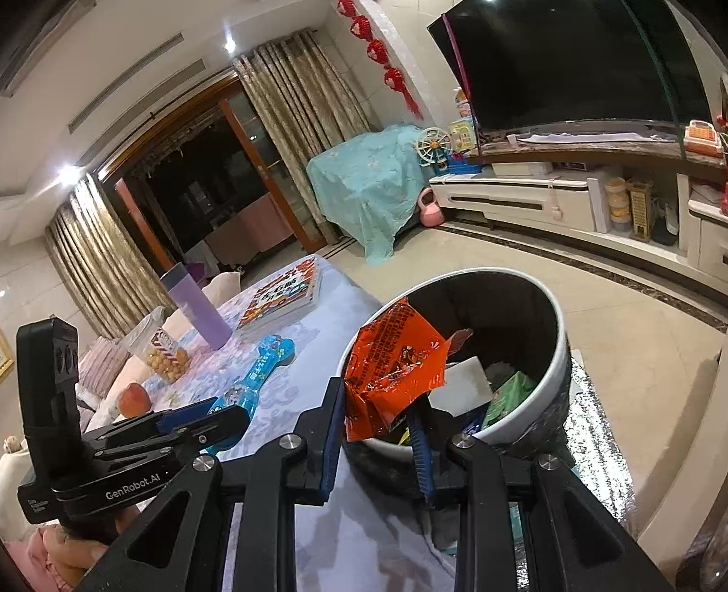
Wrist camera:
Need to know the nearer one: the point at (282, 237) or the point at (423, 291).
point at (423, 291)
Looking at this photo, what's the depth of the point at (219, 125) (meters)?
2.77
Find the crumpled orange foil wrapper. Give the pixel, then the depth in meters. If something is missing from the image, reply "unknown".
(394, 372), 0.11 meters
